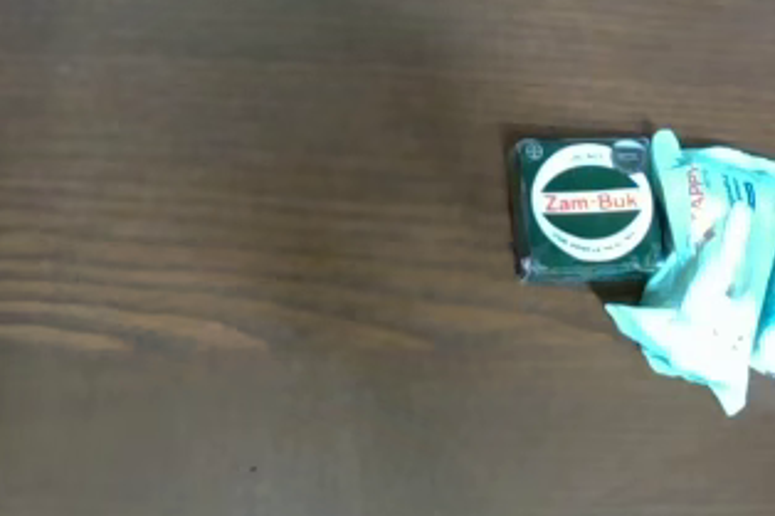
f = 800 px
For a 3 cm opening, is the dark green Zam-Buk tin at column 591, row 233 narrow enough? No.
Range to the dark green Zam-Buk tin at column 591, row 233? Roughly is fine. ~14 in.
